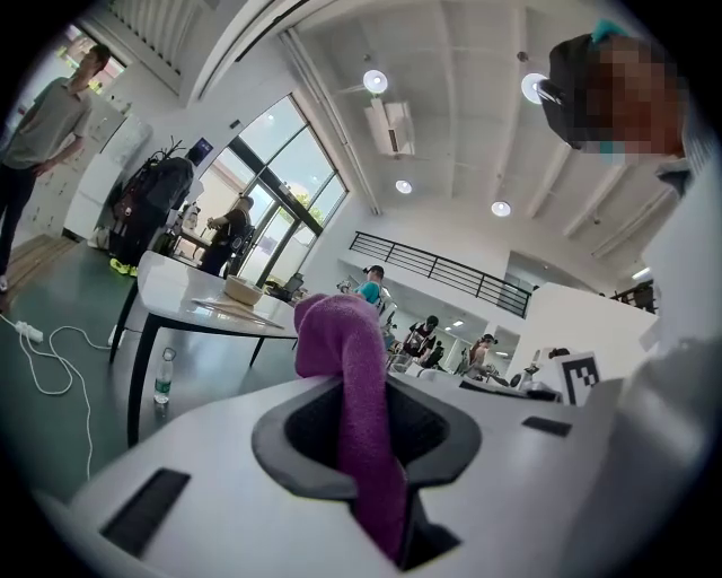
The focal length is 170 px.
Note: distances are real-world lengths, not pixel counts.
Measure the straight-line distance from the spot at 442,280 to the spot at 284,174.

5.21 m

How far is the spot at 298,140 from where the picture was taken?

3.29 m

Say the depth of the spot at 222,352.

1.38 m

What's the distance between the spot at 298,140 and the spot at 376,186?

3.24 m

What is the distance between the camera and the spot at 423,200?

5.82 m

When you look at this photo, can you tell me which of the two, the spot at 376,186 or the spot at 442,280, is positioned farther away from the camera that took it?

the spot at 376,186

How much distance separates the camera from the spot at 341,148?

4.03 m

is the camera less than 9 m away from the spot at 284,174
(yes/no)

yes

